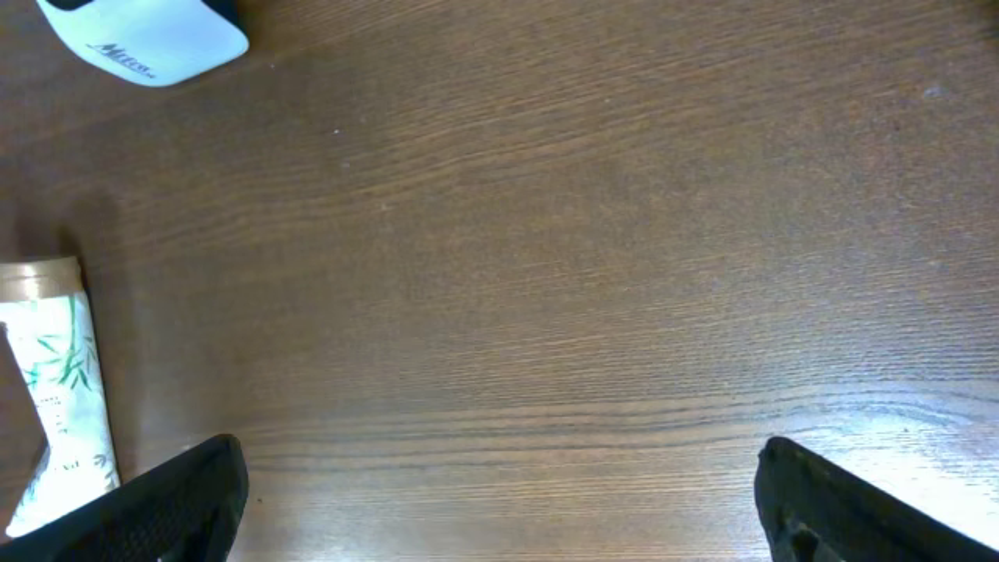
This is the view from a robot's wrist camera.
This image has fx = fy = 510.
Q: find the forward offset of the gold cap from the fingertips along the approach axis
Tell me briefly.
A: Roughly 9.2 in.
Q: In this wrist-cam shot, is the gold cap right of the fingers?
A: no
